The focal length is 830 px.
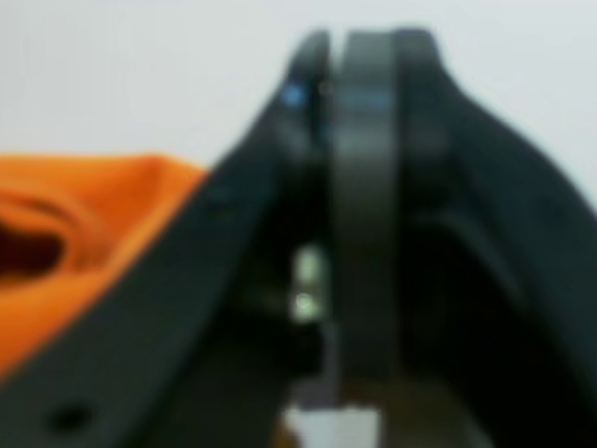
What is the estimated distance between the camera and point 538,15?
0.405ft

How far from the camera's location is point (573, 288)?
0.229 feet

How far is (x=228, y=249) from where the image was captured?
8.0cm

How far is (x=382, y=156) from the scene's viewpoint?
9.2cm

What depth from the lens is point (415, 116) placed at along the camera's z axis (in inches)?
3.70

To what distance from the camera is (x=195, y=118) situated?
14.9 cm

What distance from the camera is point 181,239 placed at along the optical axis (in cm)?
8.2

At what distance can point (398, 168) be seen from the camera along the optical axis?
0.304 feet

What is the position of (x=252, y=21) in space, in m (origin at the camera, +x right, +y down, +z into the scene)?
(-0.008, -0.036, 0.145)

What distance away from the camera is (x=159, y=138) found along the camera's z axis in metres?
0.152
